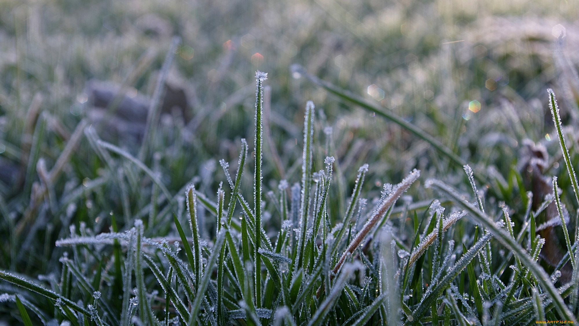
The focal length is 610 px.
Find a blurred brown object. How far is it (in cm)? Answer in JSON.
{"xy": [550, 212], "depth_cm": 20.4}
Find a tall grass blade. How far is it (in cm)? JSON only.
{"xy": [258, 181], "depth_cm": 15.9}
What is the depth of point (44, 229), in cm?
23.2
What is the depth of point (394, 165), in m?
0.260
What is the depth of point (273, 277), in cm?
16.4
